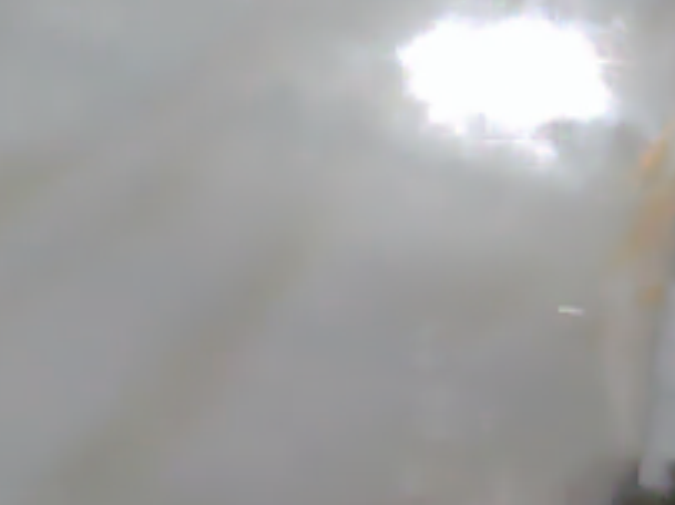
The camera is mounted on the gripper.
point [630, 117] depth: 32.6cm
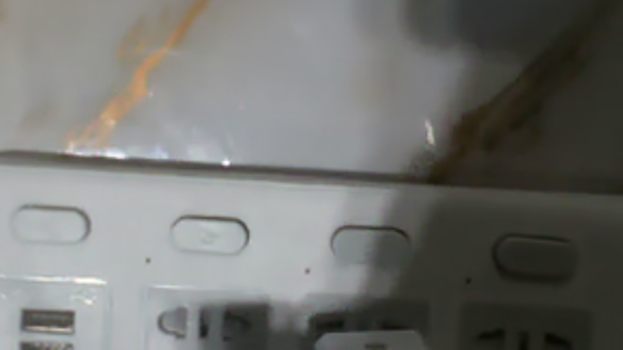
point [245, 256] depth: 25.2cm
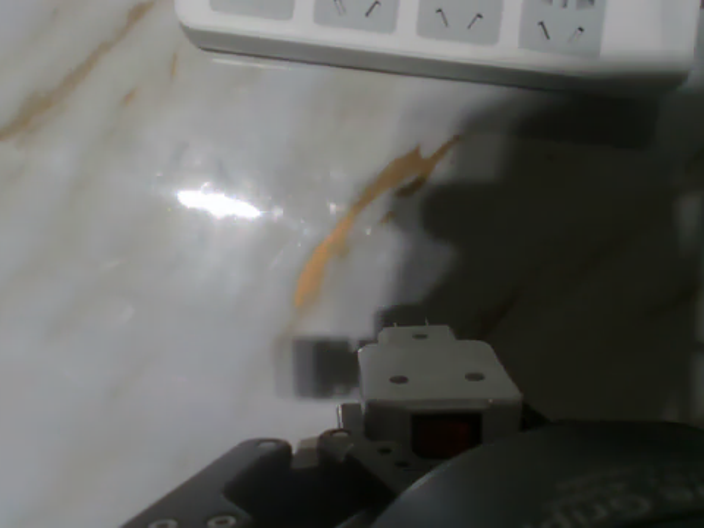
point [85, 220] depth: 29.8cm
